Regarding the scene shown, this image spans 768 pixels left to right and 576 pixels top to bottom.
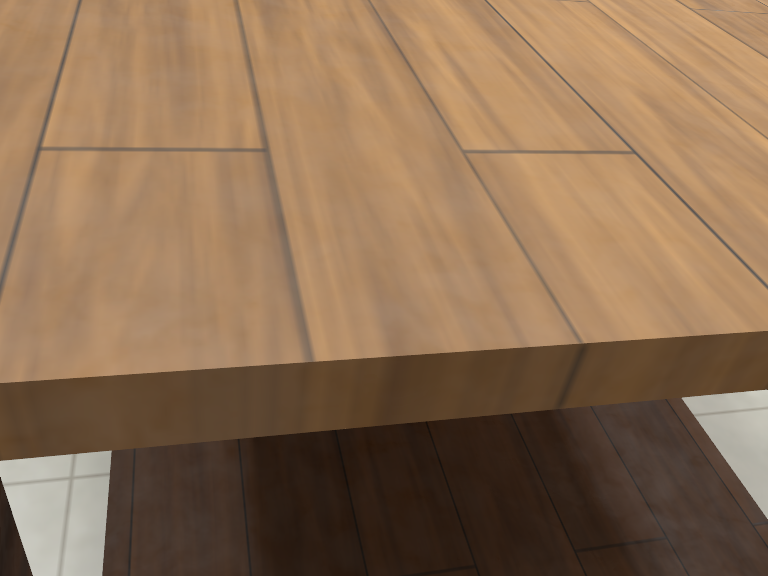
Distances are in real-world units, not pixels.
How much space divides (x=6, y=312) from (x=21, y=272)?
3.0 cm

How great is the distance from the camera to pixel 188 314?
1.133ft

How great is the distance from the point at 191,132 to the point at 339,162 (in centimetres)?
10.3

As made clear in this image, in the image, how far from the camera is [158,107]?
1.666 feet

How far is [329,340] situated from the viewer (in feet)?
1.129

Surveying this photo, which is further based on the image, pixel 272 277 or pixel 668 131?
pixel 668 131

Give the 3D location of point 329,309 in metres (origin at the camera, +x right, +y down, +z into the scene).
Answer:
(-0.027, 0.011, 0.362)

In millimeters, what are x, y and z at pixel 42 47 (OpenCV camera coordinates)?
(-266, -188, 561)

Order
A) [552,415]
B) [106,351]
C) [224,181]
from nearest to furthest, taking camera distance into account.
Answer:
[106,351]
[224,181]
[552,415]

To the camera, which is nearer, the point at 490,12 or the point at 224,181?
the point at 224,181

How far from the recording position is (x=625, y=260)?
43.1cm

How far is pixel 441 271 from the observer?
0.399 metres

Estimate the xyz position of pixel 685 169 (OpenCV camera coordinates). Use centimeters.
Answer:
(22.6, -8.9, 53.9)

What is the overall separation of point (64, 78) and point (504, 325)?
0.375 metres

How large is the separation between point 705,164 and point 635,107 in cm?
9.8

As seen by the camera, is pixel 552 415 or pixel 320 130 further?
pixel 552 415

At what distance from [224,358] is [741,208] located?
377 mm

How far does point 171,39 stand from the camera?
23.89 inches

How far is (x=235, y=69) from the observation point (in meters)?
0.576

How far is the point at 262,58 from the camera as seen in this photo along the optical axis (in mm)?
600

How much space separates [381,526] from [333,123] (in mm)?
603

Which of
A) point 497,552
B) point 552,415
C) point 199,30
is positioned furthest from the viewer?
point 552,415

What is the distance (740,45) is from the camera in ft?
2.632
